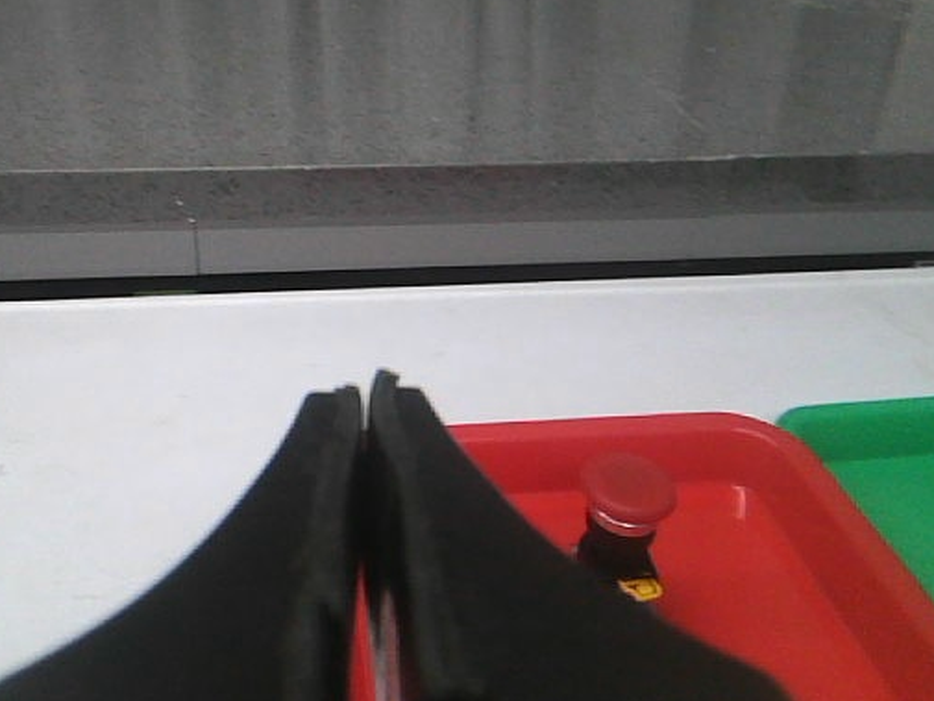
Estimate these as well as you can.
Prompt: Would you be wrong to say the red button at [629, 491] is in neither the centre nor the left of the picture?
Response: No.

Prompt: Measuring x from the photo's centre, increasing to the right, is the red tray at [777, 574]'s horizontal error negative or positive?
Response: Positive.

